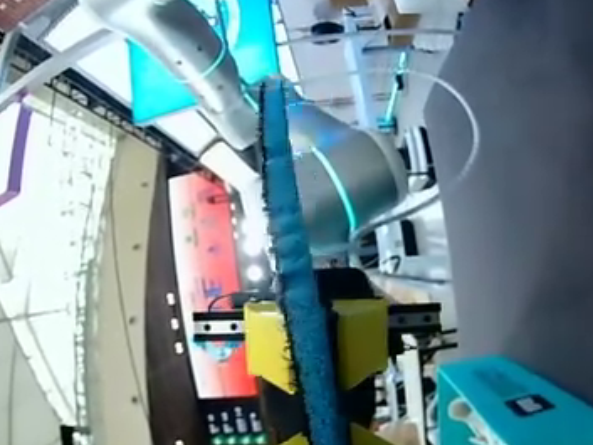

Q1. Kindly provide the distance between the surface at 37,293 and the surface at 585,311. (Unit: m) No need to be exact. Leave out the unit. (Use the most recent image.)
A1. 5.8

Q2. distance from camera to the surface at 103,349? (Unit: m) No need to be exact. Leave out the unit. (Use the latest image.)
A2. 5.0

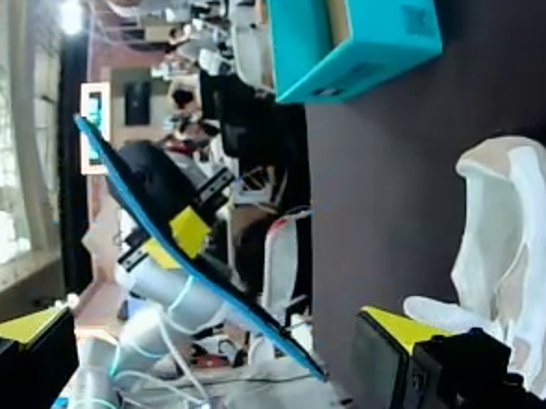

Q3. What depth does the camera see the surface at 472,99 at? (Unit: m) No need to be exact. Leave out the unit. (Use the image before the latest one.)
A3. 0.6

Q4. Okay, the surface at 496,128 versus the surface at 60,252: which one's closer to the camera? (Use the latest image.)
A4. surface at 496,128

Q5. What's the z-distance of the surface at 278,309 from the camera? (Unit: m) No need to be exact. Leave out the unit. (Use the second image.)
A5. 1.6

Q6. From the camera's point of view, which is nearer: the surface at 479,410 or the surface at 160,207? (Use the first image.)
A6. surface at 479,410

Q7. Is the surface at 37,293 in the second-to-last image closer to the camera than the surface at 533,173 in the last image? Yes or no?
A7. no

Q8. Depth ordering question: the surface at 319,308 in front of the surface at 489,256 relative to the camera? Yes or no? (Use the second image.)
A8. no

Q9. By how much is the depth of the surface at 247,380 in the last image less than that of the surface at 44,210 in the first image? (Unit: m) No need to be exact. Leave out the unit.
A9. 3.4

